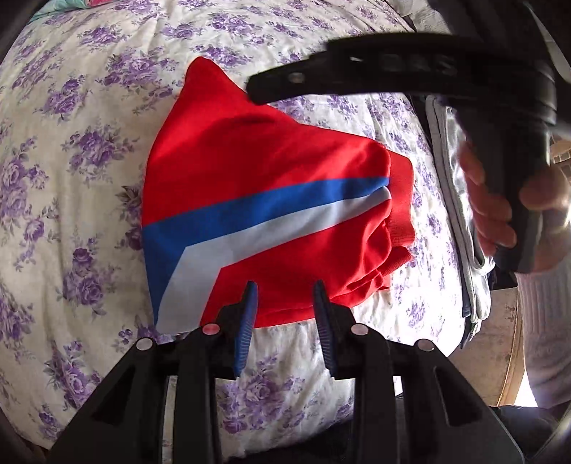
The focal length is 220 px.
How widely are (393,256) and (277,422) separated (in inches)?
7.30

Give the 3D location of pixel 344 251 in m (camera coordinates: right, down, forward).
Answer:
(0.043, 0.014, 0.157)

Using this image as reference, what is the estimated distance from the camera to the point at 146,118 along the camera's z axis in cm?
14.0

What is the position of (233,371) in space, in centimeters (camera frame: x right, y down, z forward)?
(-1.7, 4.6, 6.2)

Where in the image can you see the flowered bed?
[70,141]

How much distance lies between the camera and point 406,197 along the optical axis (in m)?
0.193

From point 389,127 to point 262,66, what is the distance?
0.235 metres

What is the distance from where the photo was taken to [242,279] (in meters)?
0.135

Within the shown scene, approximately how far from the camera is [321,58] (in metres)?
0.072

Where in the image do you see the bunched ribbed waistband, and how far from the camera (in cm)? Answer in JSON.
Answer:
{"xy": [398, 213], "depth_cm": 19.0}

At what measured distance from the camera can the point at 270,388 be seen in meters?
0.145

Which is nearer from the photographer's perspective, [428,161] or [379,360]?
[379,360]

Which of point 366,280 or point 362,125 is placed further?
point 362,125

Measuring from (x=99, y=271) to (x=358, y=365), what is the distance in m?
0.157

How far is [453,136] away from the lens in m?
0.388

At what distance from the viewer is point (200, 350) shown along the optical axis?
2.49 inches

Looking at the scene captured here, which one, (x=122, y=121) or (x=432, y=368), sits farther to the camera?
(x=122, y=121)

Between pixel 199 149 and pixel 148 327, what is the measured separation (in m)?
0.127

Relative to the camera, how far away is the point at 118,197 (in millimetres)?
123
